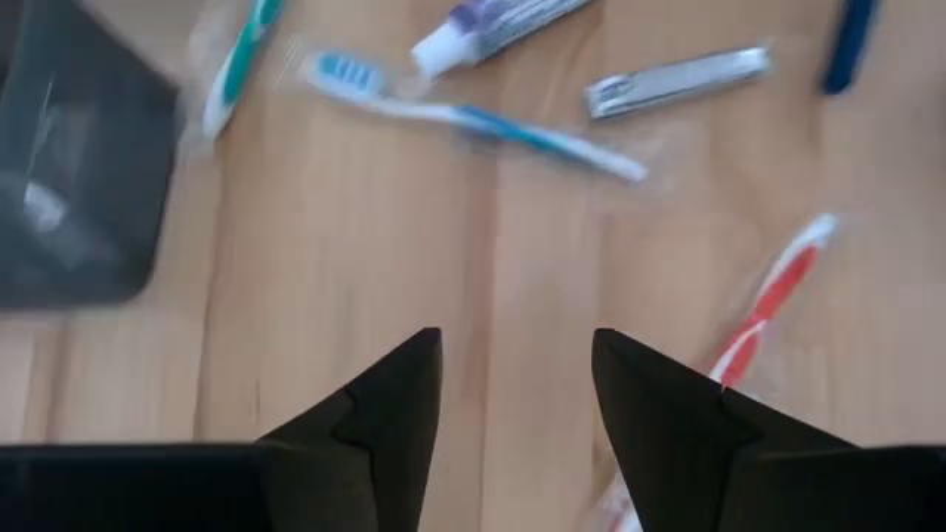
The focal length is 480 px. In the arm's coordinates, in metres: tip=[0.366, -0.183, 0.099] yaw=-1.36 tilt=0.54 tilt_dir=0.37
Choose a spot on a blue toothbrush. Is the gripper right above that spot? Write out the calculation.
Blue toothbrush: at (473, 120)
Spot straight below the gripper: (524, 357)
Error right in the picture ≈ -0.020 m
Error up in the picture ≈ 0.103 m
Picture right, in the arm's axes = (cos(yaw), sin(yaw)) = (cos(-1.36), sin(-1.36)) = (0.209, -0.978)
Picture up, in the arm's axes = (-sin(yaw), cos(yaw)) = (0.978, 0.209)
Move = error right * picture right + error up * picture up = -0.020 * (0.209, -0.978) + 0.103 * (0.978, 0.209) = (0.097, 0.041) m
Goal = tip + move = (0.366, -0.183) + (0.097, 0.041) = (0.463, -0.142) m
Distance to move = sqrt(0.097^2 + 0.041^2) = 0.105 m
Lined up (within 0.02 m)? 0.105 >= 0.02, so no
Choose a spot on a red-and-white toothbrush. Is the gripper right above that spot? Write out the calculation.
Red-and-white toothbrush: at (769, 302)
Spot straight below the gripper: (524, 357)
Error right in the picture ≈ 0.100 m
Error up in the picture ≈ 0.023 m
Picture right, in the arm's axes = (cos(yaw), sin(yaw)) = (cos(-1.36), sin(-1.36)) = (0.209, -0.978)
Picture up, in the arm's axes = (-sin(yaw), cos(yaw)) = (0.978, 0.209)
Move = error right * picture right + error up * picture up = 0.100 * (0.209, -0.978) + 0.023 * (0.978, 0.209) = (0.043, -0.093) m
Goal = tip + move = (0.366, -0.183) + (0.043, -0.093) = (0.409, -0.276) m
Distance to move = sqrt(0.043^2 + (-0.093)^2) = 0.102 m
Lined up (within 0.02 m)? 0.102 >= 0.02, so no
